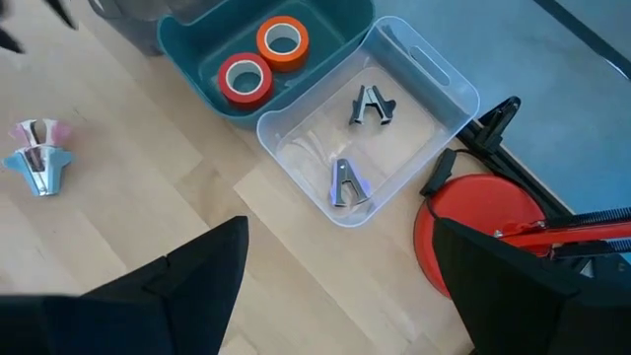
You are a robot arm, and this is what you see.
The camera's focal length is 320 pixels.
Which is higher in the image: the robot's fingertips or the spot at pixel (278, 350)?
the robot's fingertips
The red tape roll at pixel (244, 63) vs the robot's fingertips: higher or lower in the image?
higher
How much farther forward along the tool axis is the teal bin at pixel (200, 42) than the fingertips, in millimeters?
297 mm
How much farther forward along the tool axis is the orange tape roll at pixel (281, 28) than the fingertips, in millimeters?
324 mm
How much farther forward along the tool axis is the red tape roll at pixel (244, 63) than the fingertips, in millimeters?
296 mm
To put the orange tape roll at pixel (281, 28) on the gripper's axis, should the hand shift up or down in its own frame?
up
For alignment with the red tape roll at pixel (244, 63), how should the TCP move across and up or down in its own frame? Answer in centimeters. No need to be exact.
9 cm to the left, then 5 cm up
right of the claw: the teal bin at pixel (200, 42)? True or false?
false
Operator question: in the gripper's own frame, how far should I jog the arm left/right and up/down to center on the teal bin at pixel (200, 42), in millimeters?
140 mm to the left, then 71 mm up
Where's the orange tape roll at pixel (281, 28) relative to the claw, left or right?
left
